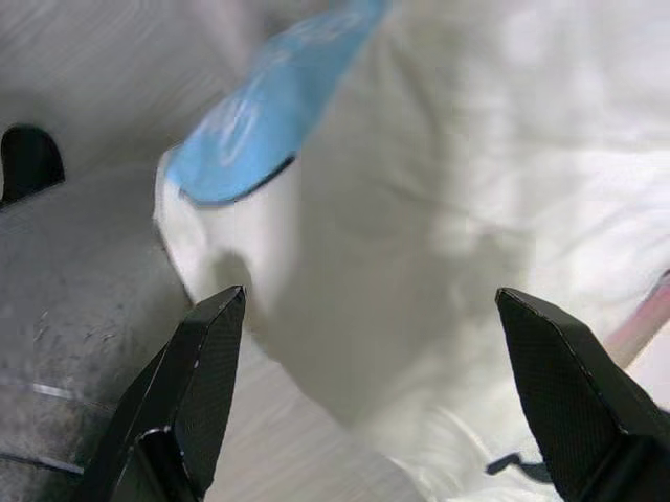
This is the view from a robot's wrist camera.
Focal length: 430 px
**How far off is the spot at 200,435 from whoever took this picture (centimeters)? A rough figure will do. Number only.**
8

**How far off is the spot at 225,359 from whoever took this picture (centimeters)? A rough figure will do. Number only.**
10

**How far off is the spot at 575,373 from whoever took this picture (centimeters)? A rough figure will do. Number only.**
8

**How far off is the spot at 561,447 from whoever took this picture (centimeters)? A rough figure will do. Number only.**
8

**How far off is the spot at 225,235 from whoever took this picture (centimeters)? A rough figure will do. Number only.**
15

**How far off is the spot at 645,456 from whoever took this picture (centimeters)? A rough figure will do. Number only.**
7

